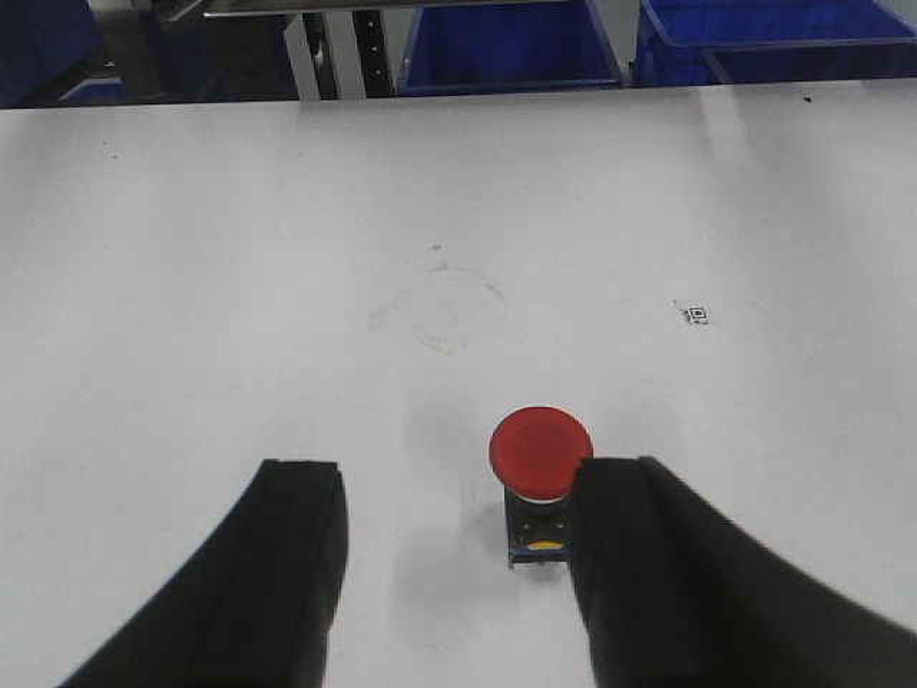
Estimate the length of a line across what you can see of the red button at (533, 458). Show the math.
True size ≈ 3.7 cm
Endpoints: (513, 492), (563, 411)
Size in pixels = √((563 - 513)² + (492 - 411)²) = 95 px
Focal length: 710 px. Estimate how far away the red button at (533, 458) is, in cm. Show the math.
Depth = focal length × true size / size in pixels = 710 × 3.7 / 95 = 27.7 cm
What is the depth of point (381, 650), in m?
0.29
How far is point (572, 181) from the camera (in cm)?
46.9
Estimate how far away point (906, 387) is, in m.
0.36
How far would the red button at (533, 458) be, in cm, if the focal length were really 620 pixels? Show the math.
Depth = focal length × true size / size in pixels = 620 × 3.7 / 95 = 24.1 cm
